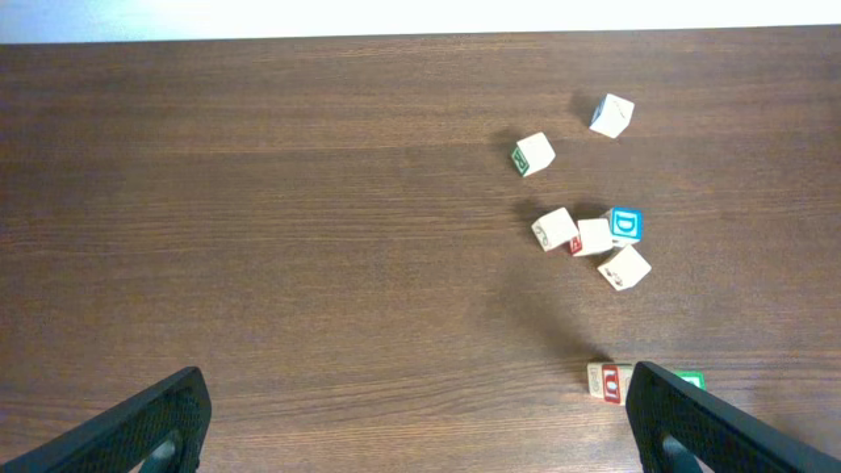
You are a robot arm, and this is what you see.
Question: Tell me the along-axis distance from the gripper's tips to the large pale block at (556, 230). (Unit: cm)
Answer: Approximately 30.7 cm.

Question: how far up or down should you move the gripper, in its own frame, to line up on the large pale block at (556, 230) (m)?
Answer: Down 0.105 m.

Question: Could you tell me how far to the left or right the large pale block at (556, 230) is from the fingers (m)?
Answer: Right 0.132 m.

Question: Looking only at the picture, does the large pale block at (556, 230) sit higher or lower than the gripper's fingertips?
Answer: Higher.

